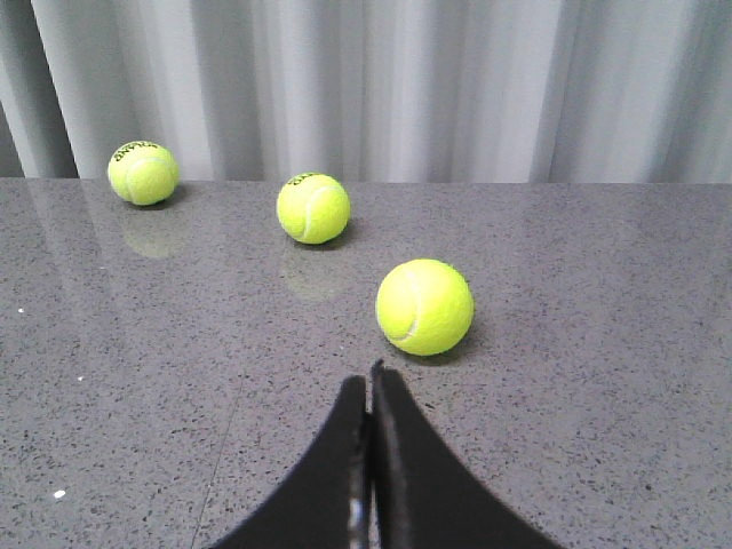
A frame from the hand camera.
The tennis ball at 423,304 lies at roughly 0.36m from the camera.
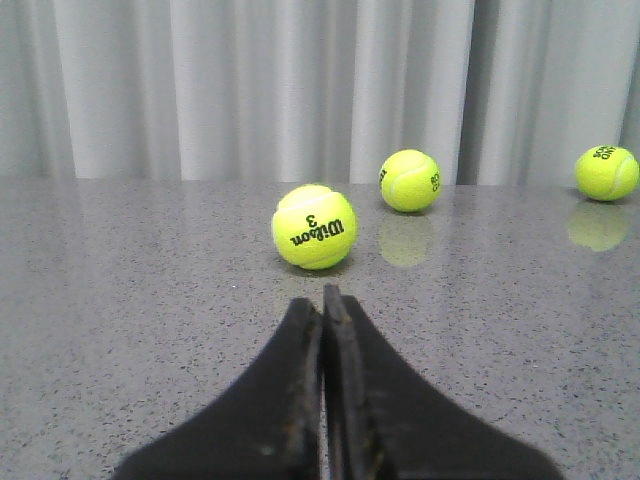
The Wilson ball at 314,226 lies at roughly 0.36m from the camera.
